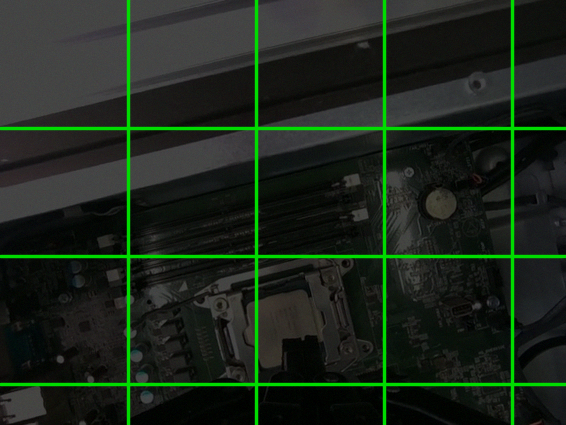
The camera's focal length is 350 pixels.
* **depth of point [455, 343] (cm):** 22.5
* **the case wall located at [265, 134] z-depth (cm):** 7.1
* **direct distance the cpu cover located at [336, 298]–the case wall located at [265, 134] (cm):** 16.4
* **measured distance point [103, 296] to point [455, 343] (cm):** 22.6
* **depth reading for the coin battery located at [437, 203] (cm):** 21.7
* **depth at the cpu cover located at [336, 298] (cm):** 21.6
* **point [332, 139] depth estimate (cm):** 7.2
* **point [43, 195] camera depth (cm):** 7.0
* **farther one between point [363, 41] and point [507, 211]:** point [507, 211]
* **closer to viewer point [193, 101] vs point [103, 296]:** point [193, 101]
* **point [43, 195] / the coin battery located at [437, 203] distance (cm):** 20.7
